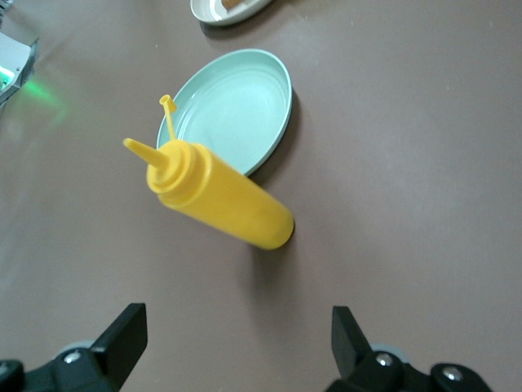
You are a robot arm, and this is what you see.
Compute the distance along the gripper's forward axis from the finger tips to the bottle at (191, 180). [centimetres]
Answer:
4 cm
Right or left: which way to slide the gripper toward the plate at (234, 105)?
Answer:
Left
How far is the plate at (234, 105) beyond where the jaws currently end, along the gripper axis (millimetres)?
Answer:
266 mm
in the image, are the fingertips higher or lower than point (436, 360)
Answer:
Higher
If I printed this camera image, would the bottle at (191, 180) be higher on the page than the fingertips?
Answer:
Yes
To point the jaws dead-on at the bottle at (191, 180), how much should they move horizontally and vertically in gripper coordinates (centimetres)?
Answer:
3 cm left, then 7 cm up
